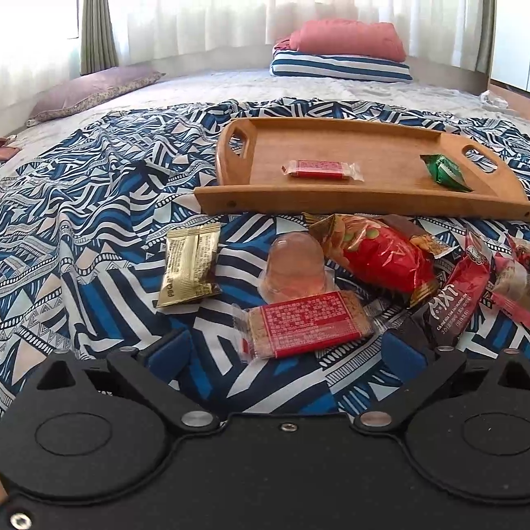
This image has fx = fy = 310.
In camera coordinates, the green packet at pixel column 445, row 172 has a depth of 30 cm.
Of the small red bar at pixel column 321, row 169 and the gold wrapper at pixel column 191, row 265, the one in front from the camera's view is the gold wrapper.
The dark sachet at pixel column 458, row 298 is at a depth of 17 cm.
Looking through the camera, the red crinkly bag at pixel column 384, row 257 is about 17 cm away.
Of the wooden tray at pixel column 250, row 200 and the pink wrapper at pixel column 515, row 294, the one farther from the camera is the wooden tray.
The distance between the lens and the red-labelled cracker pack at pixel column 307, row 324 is 16 cm.
